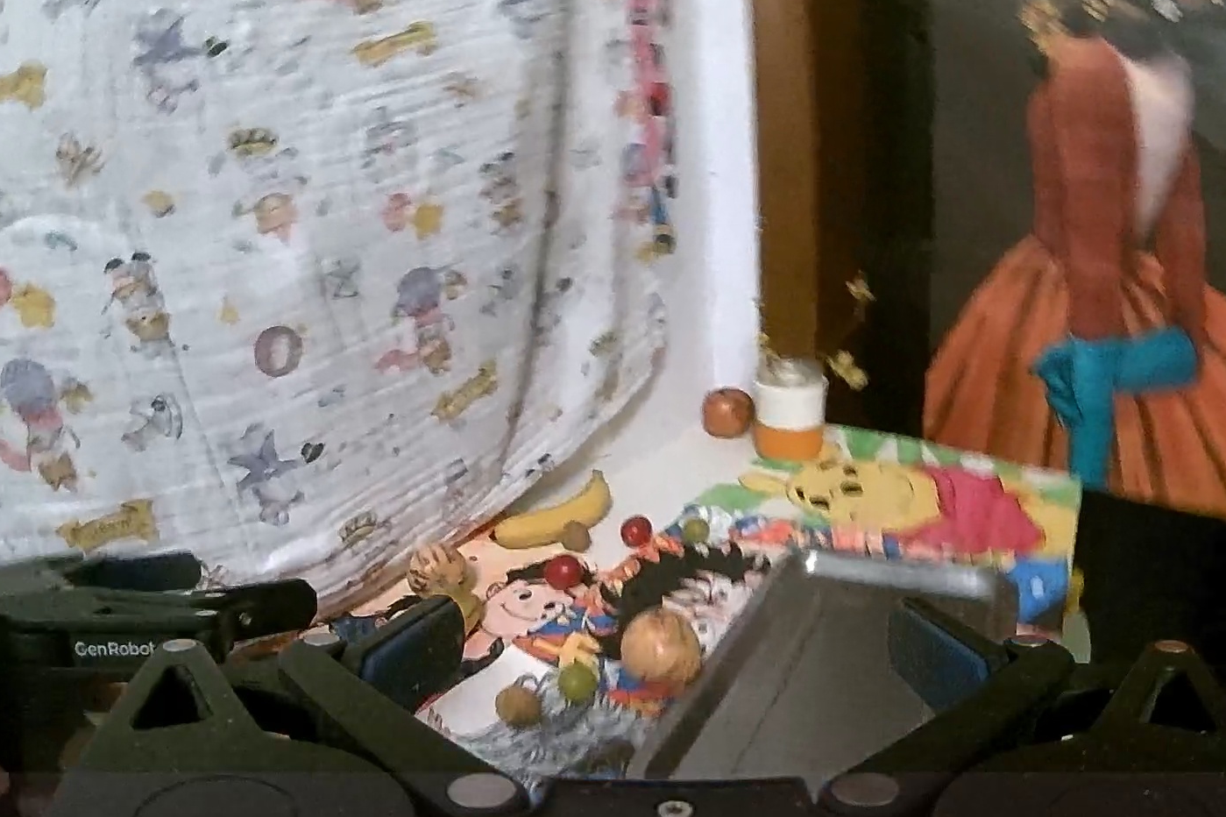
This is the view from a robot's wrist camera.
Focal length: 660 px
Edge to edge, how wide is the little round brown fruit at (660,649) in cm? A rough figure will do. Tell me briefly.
5 centimetres, roughly.

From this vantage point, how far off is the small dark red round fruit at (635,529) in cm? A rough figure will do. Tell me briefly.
About 59 centimetres from the camera.

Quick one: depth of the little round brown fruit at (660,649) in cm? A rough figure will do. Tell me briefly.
Estimated at 40 centimetres.

